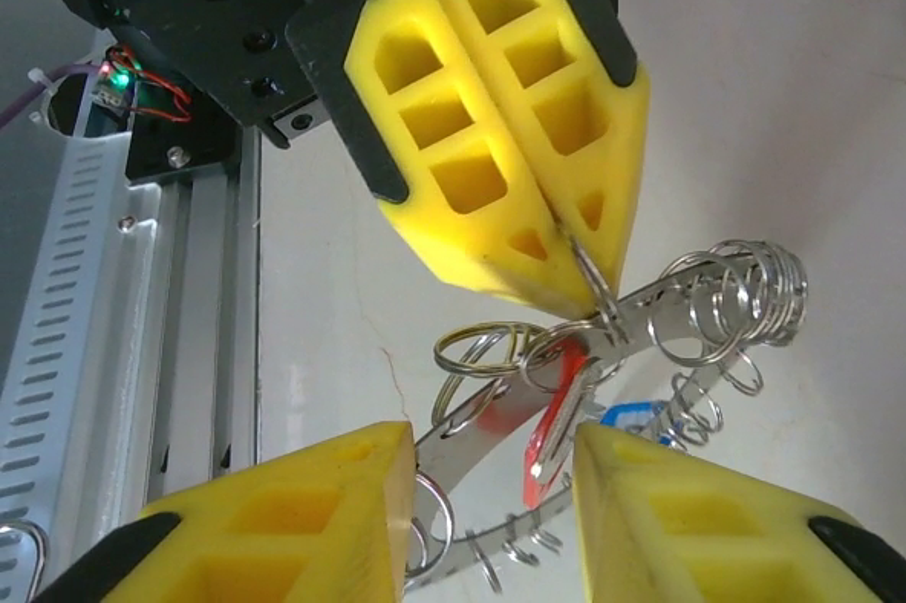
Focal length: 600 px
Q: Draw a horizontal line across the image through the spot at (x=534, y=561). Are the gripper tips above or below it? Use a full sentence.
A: In the image, the gripper tips are above the spot at (x=534, y=561).
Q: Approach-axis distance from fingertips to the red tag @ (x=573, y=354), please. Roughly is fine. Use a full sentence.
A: The approach-axis offset between the TCP and the red tag @ (x=573, y=354) is 13 mm.
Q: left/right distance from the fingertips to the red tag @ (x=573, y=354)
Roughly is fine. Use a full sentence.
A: The left/right gap between the gripper fingers and the red tag @ (x=573, y=354) measures 13 mm to the right.
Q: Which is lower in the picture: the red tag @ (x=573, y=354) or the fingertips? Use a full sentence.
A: The fingertips are lower in the picture.
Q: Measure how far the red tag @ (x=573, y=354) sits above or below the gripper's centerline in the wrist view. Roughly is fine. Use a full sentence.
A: The up/down move of the end effector in its own frame that lines it up with the red tag @ (x=573, y=354) is 9 mm up.
